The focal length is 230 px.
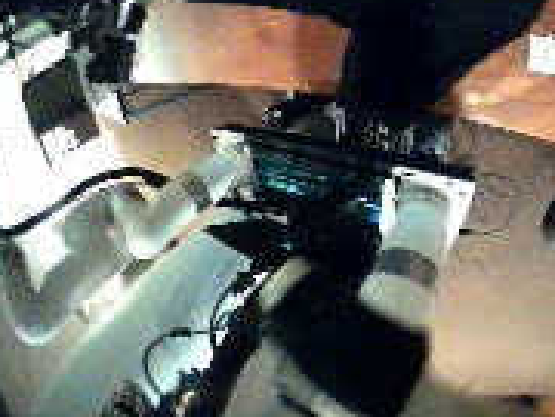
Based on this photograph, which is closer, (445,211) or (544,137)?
(544,137)

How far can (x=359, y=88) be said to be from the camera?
0.776 ft

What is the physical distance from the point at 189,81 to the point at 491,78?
548 millimetres

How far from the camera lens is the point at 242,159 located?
56.5 centimetres

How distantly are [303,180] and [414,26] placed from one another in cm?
36.2

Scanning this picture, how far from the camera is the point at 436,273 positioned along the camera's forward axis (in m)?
0.244

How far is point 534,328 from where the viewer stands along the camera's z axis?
0.984 metres

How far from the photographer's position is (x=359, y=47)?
0.206 metres

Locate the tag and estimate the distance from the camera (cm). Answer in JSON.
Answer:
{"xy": [553, 54], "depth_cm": 7.7}

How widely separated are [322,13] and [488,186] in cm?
107.1

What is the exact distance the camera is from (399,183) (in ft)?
1.098

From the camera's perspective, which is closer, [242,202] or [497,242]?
[242,202]

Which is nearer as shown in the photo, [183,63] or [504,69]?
[504,69]

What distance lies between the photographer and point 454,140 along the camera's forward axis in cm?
76.4

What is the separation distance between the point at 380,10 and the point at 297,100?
0.357 meters

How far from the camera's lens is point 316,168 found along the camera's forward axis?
448 millimetres

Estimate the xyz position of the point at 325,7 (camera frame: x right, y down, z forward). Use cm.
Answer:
(3.9, -22.8, 20.4)

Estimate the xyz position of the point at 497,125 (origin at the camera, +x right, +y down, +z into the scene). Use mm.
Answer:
(224, -82, 158)
